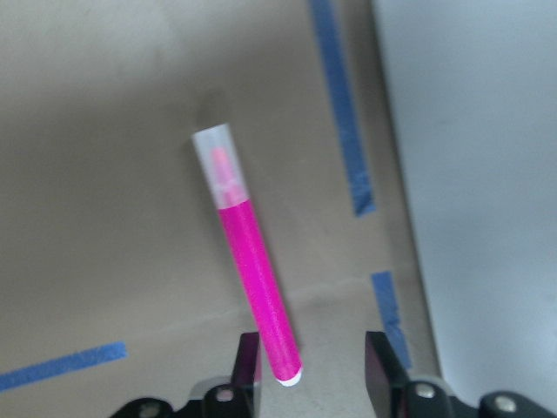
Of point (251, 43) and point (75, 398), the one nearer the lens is point (251, 43).
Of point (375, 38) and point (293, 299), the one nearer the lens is point (375, 38).
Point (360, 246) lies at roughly 200 mm from the camera.
